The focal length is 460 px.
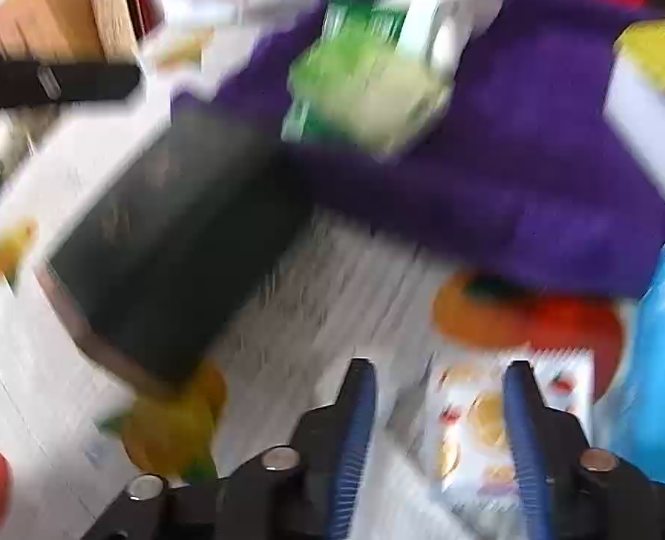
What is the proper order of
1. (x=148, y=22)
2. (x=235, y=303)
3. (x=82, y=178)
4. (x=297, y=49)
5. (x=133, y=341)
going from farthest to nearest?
(x=148, y=22) → (x=82, y=178) → (x=297, y=49) → (x=235, y=303) → (x=133, y=341)

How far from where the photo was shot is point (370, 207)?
0.676 feet

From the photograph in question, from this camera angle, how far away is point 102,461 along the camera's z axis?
0.198 m

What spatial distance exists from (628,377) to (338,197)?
15.2cm

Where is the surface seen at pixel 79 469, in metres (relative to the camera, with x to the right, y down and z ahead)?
(-0.140, 0.102, 0.199)

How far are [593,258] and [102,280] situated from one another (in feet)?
0.631

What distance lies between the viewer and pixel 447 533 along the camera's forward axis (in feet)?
0.472

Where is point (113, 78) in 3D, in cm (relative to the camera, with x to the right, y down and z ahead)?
(-8.0, -6.4, 13.6)

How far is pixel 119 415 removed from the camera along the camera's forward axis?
21.0 centimetres

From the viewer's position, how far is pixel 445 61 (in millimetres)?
243

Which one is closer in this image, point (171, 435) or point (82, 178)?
point (171, 435)

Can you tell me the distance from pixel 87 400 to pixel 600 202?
0.286 metres

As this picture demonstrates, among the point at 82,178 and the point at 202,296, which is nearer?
the point at 202,296

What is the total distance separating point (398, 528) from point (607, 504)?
0.365 ft

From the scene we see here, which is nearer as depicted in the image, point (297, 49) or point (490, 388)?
point (490, 388)

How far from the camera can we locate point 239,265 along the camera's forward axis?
205mm

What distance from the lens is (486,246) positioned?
0.176m

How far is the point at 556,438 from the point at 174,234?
0.493ft

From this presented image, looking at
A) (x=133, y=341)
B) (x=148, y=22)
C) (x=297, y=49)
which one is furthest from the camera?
(x=148, y=22)

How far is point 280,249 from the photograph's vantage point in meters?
0.224

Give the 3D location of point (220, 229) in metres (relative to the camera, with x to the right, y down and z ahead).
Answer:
(-0.047, -0.016, 0.186)

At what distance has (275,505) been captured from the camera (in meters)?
0.071

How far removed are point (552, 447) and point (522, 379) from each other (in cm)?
2.7
